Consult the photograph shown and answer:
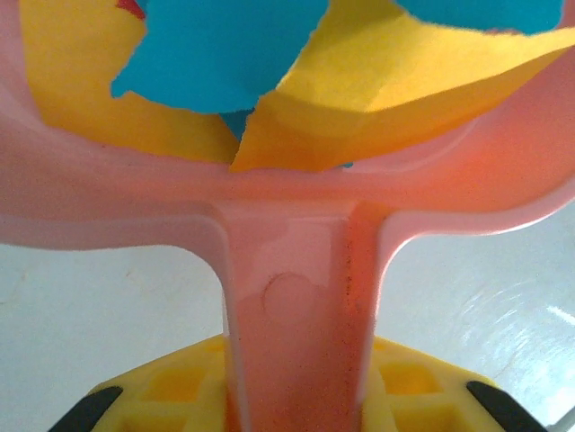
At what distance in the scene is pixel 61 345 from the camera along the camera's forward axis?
16.1 cm

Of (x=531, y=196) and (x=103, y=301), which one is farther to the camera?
(x=103, y=301)

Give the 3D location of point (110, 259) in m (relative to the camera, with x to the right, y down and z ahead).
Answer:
(-0.082, 0.020, 0.161)

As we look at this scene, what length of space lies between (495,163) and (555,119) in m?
0.014

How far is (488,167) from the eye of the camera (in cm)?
7.4

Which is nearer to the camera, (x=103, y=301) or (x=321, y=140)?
(x=321, y=140)

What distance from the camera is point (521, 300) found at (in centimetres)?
24.1

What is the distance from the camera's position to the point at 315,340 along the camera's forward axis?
6.3cm

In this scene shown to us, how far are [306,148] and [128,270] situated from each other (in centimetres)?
13.3

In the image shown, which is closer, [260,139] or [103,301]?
[260,139]

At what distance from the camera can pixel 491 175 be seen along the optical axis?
0.236ft

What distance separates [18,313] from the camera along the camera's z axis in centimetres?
15.4

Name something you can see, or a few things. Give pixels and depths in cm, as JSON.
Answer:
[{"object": "paper scraps", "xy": [359, 100], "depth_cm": 5.3}]

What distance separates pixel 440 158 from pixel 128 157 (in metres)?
0.066

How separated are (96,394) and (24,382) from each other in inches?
5.27

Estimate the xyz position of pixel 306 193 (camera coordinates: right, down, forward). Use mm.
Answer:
(3, -4, 65)

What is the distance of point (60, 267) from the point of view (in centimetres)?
15.6

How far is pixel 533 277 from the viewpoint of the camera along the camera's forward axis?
0.788ft
